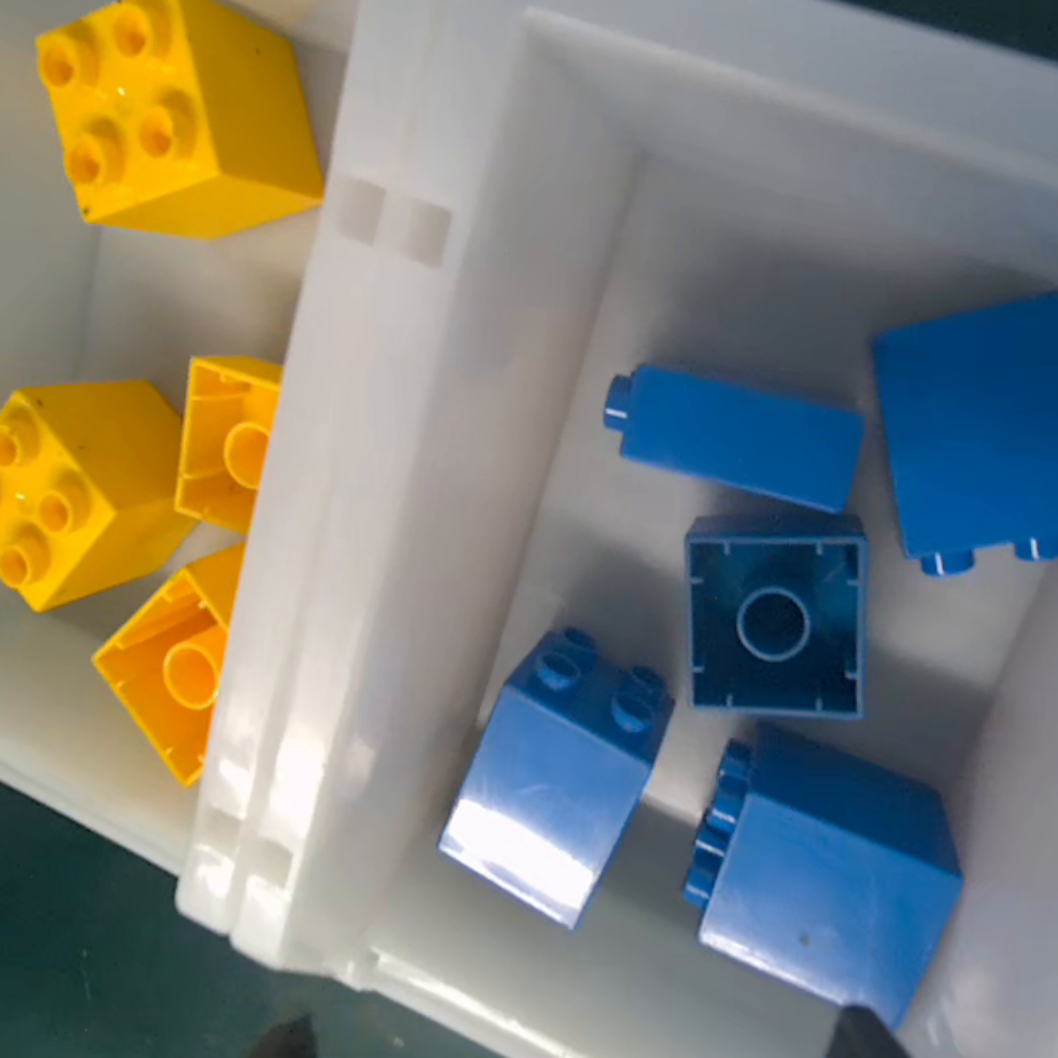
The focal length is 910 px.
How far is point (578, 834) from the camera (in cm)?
17.3
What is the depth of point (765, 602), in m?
0.169
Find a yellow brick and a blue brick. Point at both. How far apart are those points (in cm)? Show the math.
Yellow brick: pixel (174, 90), depth ≈ 16.0 cm
Blue brick: pixel (979, 381), depth ≈ 15.4 cm
Difference in the image plane ≈ 14.8 cm
Depth difference = 16.0 - 15.4 = 0.6 cm
Total distance = √(difference in the image plane² + depth difference²) = √(14.8² + 0.6²) = 14.8 cm
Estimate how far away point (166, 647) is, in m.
0.188
